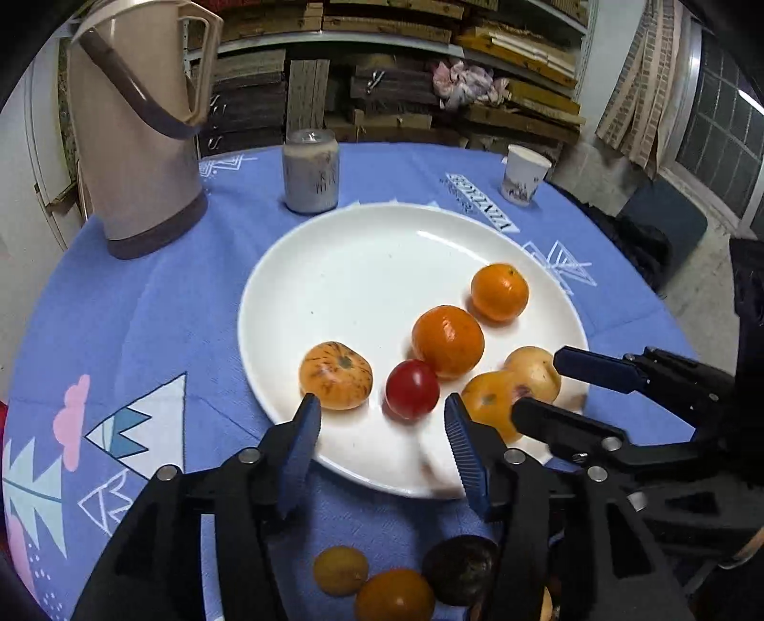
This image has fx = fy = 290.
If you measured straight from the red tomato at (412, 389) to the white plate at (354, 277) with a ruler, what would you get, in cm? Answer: About 12.3 cm, straight-line.
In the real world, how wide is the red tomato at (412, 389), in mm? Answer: Looks like 31 mm.
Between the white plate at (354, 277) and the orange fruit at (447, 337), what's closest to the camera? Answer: The orange fruit is nearer the lens.
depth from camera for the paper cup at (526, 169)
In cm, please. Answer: The paper cup at (526, 169) sits about 35.5 cm away.
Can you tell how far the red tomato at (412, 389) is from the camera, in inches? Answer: The camera is 6.0 in from the red tomato at (412, 389).
